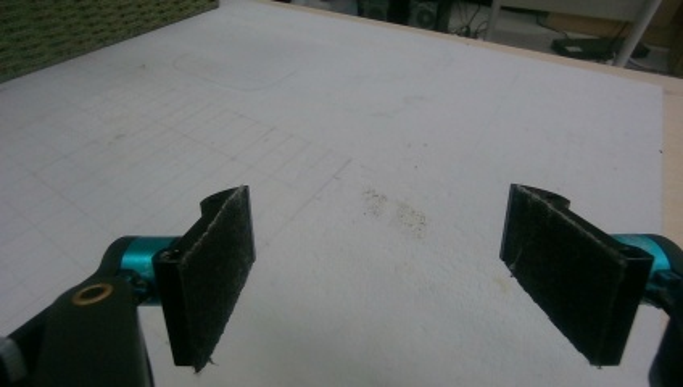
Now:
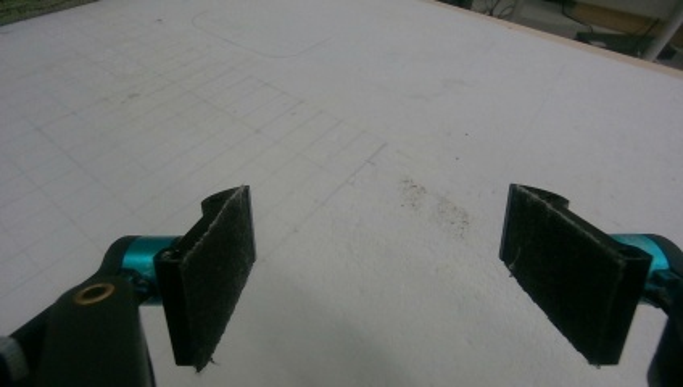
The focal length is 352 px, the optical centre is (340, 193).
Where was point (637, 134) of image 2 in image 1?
[583, 131]
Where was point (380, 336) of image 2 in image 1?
[344, 330]
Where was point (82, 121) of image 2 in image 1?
[73, 163]
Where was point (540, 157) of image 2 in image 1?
[493, 159]
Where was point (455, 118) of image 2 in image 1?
[414, 131]
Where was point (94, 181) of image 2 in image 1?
[84, 216]
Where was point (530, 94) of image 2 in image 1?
[485, 103]
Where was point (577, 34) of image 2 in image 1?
[553, 42]
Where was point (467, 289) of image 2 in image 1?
[424, 283]
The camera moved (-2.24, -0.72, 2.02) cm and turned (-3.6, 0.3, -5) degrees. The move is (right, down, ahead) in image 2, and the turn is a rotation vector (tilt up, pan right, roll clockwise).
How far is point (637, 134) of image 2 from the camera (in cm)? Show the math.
In image 1: (583, 131)
Lens distortion: small
Without the rotation = (583, 131) rotated by (3.6, -0.3, 5) degrees = (588, 130)
Shift in x = 588 - 637 = -49 px
Pixels from centre = 588 - 340 = 248 px
Depth = (focal length * move right - pixels from centre * move ahead) / shift = (352 * (-2.24) - 248 * 2.02) / (-49) = (-788.48 - 500.96) / (-49) = -1289.44 / (-49) = 26.3 cm
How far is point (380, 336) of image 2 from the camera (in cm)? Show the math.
In image 1: (344, 330)
Lens distortion: small
Without the rotation = (344, 330) rotated by (3.6, -0.3, 5) degrees = (331, 305)
Shift in x = 331 - 380 = -49 px
Pixels from centre = 331 - 340 = -9 px
Depth = (focal length * move right - pixels from centre * move ahead) / shift = (352 * (-2.24) - (-9) * 2.02) / (-49) = (-788.48 - (-18.18)) / (-49) = -770.3 / (-49) = 15.7 cm
